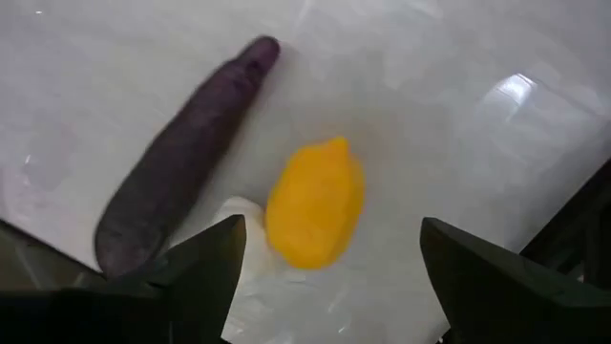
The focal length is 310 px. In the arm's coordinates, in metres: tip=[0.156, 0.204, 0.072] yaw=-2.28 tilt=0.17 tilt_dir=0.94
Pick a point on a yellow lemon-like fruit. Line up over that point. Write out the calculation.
Yellow lemon-like fruit: pixel (315, 202)
Where the gripper would land: (343, 180)
Gap right in the image ≈ -0.012 m
Gap up in the image ≈ -0.010 m
Image right, in the arm's axes = (cos(yaw), sin(yaw)) = (cos(-2.28), sin(-2.28)) = (-0.651, -0.759)
Image up, in the arm's axes = (-sin(yaw), cos(yaw)) = (0.759, -0.651)
Move = gap right × image right + gap up × image up = -0.012 × (-0.651, -0.759) + (-0.010) × (0.759, -0.651) = (0.000, 0.016) m
Target = tip + move = (0.156, 0.204) + (0.000, 0.016) = (0.156, 0.220) m
Distance to move = √(0.000² + 0.016²) = 0.016 m
Already lined up (within 0.02 m)? 0.016 < 0.02, so yes
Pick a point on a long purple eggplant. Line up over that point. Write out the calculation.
Long purple eggplant: pixel (154, 200)
Where the gripper would land: (343, 180)
Gap right in the image ≈ -0.101 m
Gap up in the image ≈ -0.016 m
Image right, in the arm's axes = (cos(yaw), sin(yaw)) = (cos(-2.28), sin(-2.28)) = (-0.651, -0.759)
Image up, in the arm's axes = (-sin(yaw), cos(yaw)) = (0.759, -0.651)
Move = gap right × image right + gap up × image up = -0.101 × (-0.651, -0.759) + (-0.016) × (0.759, -0.651) = (0.054, 0.087) m
Target = tip + move = (0.156, 0.204) + (0.054, 0.087) = (0.210, 0.291) m
Distance to move = √(0.054² + 0.087²) = 0.102 m
Already lined up (within 0.02 m)? 0.102 ≥ 0.02, so no
